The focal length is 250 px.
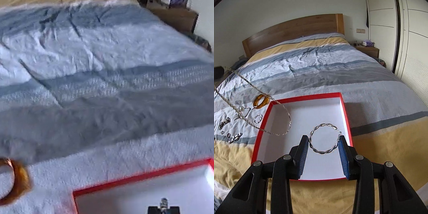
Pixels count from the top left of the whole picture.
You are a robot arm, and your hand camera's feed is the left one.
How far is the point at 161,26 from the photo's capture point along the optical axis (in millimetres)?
908

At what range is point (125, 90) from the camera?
0.523 metres

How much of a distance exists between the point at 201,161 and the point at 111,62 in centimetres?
38.8

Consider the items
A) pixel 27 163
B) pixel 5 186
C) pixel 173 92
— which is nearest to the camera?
pixel 5 186

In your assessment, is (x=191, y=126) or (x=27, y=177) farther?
(x=191, y=126)

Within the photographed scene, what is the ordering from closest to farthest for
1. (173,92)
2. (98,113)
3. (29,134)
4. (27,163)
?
(27,163)
(29,134)
(98,113)
(173,92)

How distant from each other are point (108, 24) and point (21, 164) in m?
0.694

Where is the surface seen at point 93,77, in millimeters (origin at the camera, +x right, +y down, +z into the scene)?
(-31, -66, 561)

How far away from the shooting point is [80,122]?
0.428 metres

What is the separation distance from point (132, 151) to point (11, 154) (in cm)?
19.3

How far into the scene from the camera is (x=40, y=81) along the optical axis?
544 millimetres

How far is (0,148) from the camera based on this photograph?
0.378m

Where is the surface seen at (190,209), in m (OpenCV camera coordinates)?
(0.111, 0.138, 0.299)

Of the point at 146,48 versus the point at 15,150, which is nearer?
the point at 15,150

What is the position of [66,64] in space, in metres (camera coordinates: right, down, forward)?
(-0.105, -0.108, 0.613)

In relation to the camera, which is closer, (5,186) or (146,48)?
(5,186)

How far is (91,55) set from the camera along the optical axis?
0.664 meters

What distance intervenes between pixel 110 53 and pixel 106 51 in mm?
14

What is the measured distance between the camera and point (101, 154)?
36.9cm

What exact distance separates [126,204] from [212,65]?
1.717 ft

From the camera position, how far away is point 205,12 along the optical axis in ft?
5.144

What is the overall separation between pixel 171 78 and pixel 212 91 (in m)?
0.106

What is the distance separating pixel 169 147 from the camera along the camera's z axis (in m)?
0.384
